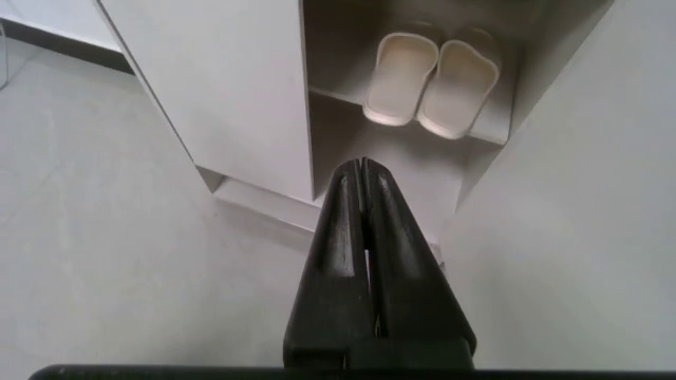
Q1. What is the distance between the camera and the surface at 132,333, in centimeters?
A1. Estimated at 74.8 cm.

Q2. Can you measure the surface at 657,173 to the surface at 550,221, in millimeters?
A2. Looks like 118 mm.

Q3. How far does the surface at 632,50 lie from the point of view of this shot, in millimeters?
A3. Close to 255 mm.

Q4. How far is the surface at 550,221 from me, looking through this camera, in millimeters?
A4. 348 mm.

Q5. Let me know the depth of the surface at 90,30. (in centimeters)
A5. About 100.0 cm from the camera.

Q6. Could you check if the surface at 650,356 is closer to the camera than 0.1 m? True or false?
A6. false

